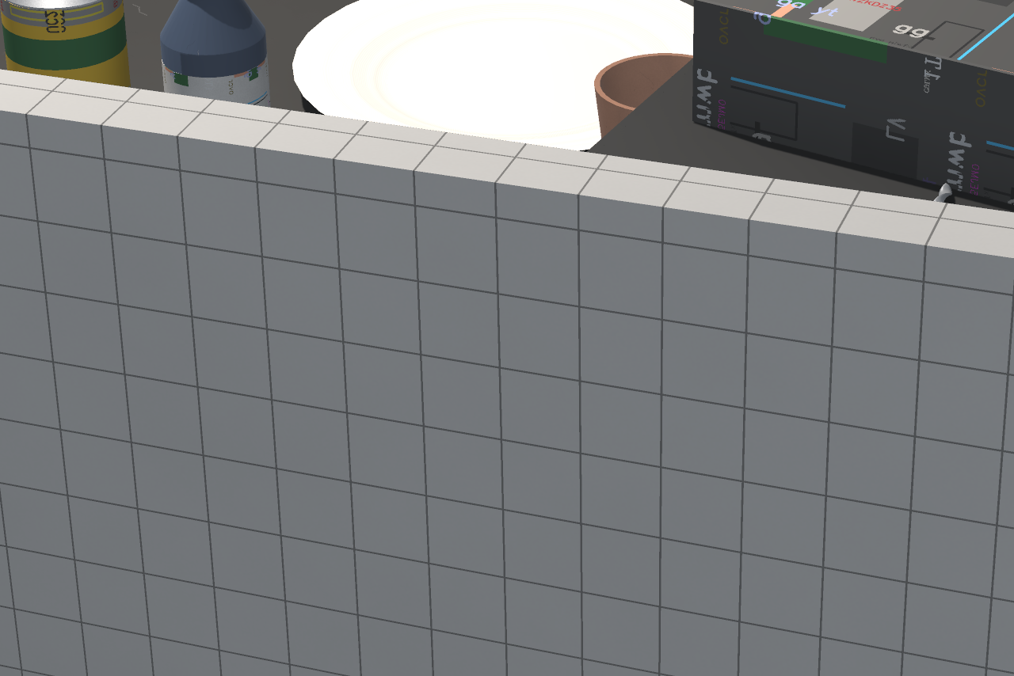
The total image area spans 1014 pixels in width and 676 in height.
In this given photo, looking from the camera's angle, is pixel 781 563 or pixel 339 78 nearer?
pixel 781 563

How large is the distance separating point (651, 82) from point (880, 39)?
1.064 feet

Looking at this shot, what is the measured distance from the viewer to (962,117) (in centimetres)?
127.8

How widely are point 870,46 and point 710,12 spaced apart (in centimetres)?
7.9

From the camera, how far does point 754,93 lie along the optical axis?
4.375ft

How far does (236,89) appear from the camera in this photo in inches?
64.06

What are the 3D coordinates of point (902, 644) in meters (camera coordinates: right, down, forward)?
(0.088, 0.068, 0.675)

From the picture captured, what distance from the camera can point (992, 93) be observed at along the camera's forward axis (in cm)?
126.5

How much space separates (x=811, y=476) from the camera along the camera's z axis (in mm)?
661

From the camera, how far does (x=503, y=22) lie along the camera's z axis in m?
1.857

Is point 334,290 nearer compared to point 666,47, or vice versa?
point 334,290

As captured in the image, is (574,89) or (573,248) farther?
(574,89)

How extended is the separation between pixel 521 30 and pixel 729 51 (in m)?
0.528

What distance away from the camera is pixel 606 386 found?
0.669 meters

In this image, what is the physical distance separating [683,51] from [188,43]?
13.01 inches

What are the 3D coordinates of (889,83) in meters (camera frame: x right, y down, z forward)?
(0.163, -0.109, 1.292)

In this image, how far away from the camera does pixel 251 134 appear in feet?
2.218
